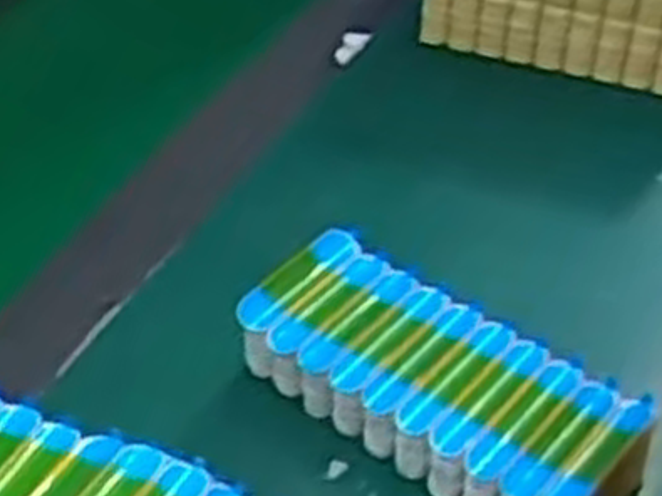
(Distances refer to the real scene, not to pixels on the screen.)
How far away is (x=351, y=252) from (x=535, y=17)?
21.6 centimetres

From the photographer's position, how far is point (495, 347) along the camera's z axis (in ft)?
1.700

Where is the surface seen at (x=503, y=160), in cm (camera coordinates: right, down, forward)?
(8.4, -4.3, 65.7)

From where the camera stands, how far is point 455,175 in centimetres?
64.2

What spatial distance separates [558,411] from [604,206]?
0.174m

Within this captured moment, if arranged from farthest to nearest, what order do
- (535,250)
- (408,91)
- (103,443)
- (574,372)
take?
(408,91)
(535,250)
(574,372)
(103,443)

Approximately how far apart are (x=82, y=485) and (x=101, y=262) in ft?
0.709

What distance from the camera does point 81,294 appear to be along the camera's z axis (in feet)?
1.969

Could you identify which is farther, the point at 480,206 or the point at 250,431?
the point at 480,206

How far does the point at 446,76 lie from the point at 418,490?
0.917ft

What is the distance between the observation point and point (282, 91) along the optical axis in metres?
0.700

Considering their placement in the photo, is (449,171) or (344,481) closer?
(344,481)

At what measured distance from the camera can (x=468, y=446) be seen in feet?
1.571

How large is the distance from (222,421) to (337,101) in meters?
0.213

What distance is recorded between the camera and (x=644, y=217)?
0.636 meters

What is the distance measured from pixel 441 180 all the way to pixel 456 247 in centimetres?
3.3

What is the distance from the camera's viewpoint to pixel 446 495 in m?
0.500

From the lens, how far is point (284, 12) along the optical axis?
41.19 inches

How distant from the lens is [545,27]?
2.294 feet

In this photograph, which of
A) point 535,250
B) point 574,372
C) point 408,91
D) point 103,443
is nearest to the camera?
point 103,443

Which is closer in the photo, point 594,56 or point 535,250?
point 535,250

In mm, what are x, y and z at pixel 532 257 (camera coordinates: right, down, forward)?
(95, 4, 634)

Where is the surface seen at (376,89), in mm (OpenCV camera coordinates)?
(24, -82, 698)
